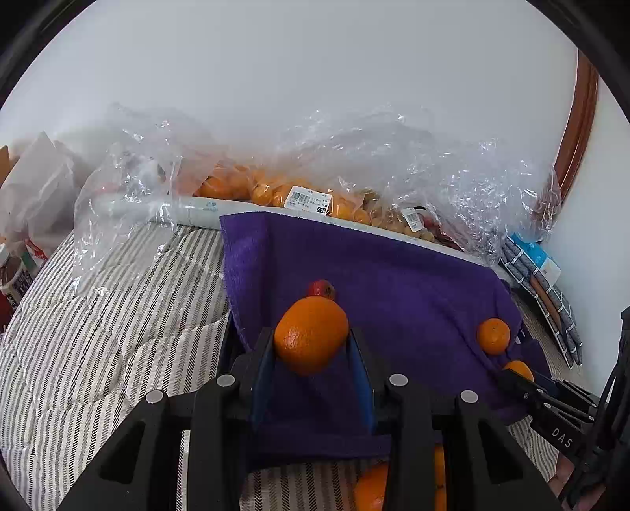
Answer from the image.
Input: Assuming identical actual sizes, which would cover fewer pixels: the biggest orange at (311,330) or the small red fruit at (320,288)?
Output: The small red fruit
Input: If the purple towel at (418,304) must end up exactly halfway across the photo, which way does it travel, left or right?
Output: Left
